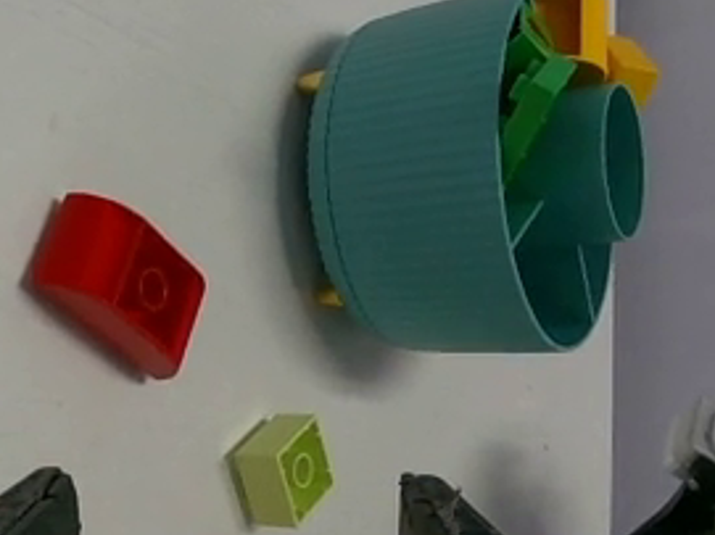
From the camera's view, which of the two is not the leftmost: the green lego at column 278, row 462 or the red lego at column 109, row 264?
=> the green lego
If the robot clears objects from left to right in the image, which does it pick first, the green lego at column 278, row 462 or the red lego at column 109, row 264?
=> the red lego
